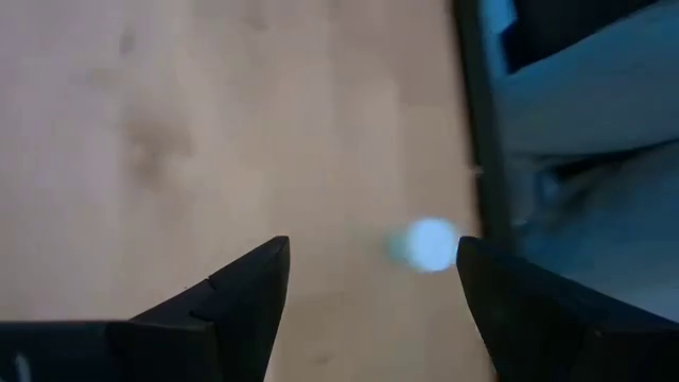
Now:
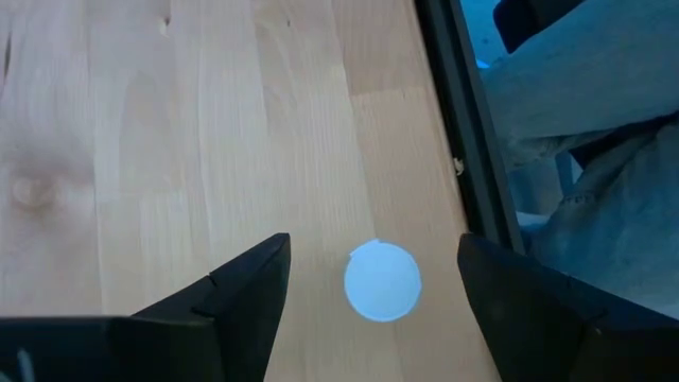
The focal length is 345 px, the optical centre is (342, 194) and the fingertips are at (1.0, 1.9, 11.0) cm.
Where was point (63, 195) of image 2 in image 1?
[168, 161]
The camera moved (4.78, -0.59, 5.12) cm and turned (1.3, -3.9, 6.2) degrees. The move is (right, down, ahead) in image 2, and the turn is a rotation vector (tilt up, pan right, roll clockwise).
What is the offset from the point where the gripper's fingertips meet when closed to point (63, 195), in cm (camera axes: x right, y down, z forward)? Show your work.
In image 1: (168, 161)
Lens distortion: small
Corrected for the turn = (168, 161) rotated by (-1.3, 3.9, -6.2) degrees = (195, 187)
Disparity in x = 195 - 63 = 132 px
Pixels from centre = 195 - 342 = -147 px
Depth = (focal length · move right - pixels from centre · move ahead) / disparity = (345 · 4.78 - (-147) · 5.12) / 132 = (1649.1 - (-752.64)) / 132 = 2401.74 / 132 = 18.2 cm
Right of the camera ≈ -15.0 cm
Down from the camera ≈ 0.1 cm
Offset = (right, down, depth) - fingertips = (-15.0, 0.1, 18.2) - (1.0, 1.9, 11.0) = (-16.0, -1.8, 7.2) cm
Is that point where the fingertips would close? no
